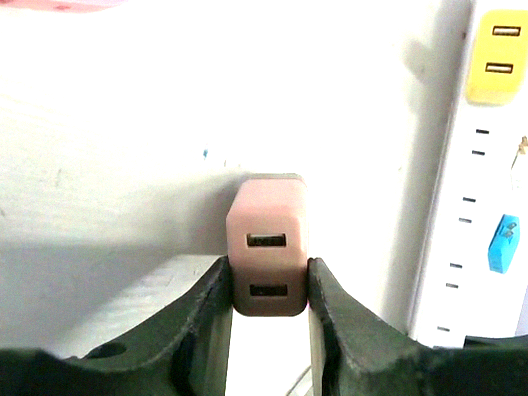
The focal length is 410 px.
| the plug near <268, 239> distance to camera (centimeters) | 13.0 |
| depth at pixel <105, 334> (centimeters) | 14.2 |
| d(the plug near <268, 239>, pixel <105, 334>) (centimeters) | 6.6 |
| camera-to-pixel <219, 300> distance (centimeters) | 10.3 |
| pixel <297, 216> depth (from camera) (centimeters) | 12.7 |
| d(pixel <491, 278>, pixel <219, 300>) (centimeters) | 49.3 |
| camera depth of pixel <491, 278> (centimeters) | 48.9 |
